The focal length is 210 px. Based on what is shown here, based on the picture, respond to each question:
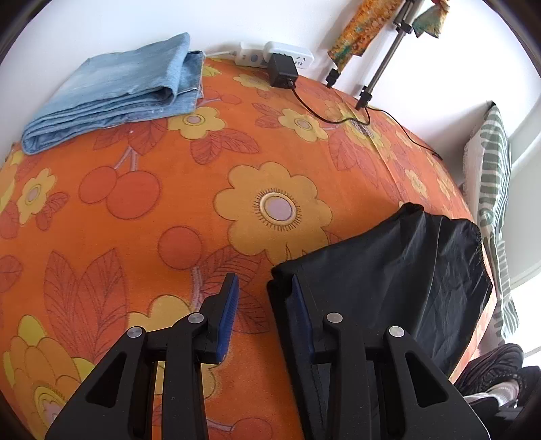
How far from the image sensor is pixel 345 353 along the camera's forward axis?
5.5 cm

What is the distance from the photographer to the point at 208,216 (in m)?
0.156

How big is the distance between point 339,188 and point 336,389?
20.6 centimetres

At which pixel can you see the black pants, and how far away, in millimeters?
(388, 281), 170 millimeters

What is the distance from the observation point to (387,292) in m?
0.165

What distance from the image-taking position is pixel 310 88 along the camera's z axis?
0.362m

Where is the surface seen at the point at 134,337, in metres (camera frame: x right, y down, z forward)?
(-0.053, 0.045, 0.062)

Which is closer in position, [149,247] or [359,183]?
[149,247]

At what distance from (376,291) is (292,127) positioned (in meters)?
0.218

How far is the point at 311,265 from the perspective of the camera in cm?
14.4

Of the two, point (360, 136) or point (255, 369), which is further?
point (360, 136)

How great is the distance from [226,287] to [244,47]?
41.8 centimetres

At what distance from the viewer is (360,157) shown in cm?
27.4

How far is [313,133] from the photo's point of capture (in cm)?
26.1

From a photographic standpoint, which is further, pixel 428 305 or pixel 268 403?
pixel 428 305

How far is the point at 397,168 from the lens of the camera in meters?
0.312

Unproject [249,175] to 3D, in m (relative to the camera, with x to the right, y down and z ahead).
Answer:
(-0.016, -0.045, 0.187)
